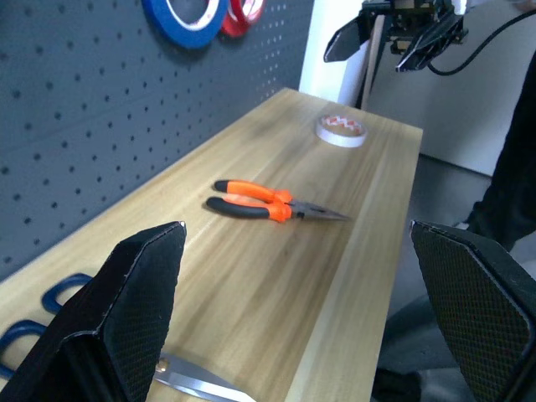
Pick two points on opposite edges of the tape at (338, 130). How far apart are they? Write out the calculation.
Actual span ≈ 7.9 cm
Edges: (316, 125), (365, 138)
Span in the image = √((365 - 316)² + (138 - 125)²) = 51 px
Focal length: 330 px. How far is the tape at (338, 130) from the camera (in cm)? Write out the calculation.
Distance from the camera = focal length · actual span / span in the image = 330 · 7.9 / 51 = 51.1 cm
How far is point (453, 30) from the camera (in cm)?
29.4
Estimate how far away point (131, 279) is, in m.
0.068
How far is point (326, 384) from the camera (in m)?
0.229
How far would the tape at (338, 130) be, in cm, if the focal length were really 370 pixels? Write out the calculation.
Distance from the camera = focal length · actual span / span in the image = 370 · 7.9 / 51 = 57.3 cm
